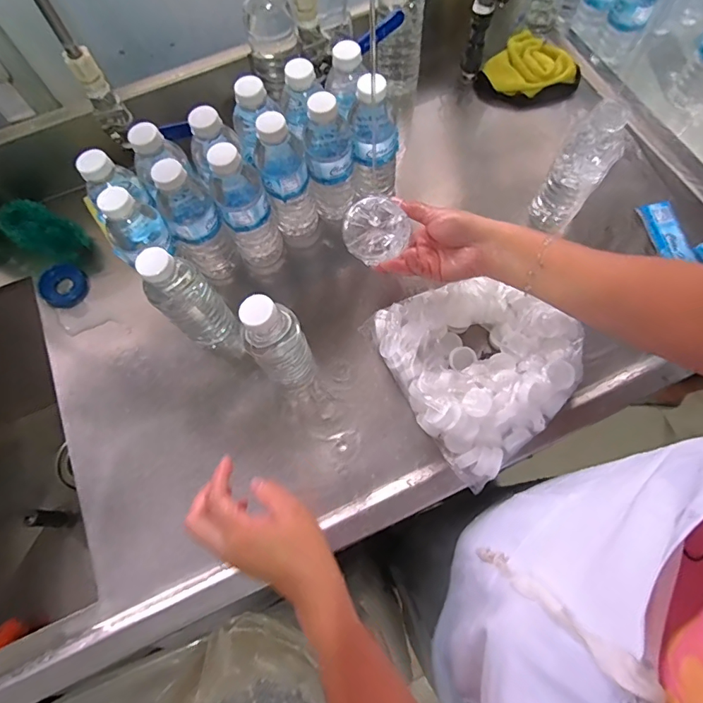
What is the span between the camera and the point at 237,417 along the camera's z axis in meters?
0.536

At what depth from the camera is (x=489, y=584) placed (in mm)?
324

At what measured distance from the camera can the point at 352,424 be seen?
0.518 meters

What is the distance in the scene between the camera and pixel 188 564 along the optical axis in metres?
0.480

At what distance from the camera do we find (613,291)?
1.271 ft

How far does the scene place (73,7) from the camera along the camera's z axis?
0.569 metres

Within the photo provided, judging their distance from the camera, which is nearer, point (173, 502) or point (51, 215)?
point (173, 502)

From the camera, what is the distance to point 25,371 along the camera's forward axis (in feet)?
2.875

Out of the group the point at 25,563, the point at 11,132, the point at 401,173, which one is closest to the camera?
the point at 11,132

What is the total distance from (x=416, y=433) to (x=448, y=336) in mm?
123

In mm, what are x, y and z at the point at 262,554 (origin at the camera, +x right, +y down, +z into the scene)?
(-69, 160, 356)

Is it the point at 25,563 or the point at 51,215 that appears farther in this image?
the point at 25,563

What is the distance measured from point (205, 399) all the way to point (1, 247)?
38.1 centimetres

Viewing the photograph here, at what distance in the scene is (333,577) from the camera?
1.193ft

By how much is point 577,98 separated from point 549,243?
1.451ft

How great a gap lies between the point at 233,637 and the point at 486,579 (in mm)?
409

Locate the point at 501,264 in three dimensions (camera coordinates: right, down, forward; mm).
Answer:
(150, -87, 444)

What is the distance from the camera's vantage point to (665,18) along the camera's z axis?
724 mm

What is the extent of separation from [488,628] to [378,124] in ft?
1.597

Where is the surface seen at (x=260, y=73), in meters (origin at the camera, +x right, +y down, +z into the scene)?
(-0.117, -0.359, 0.578)

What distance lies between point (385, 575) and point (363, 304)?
77.1 cm

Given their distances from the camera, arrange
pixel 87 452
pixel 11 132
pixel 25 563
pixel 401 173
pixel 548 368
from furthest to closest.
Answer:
pixel 25 563 > pixel 401 173 > pixel 11 132 > pixel 87 452 > pixel 548 368
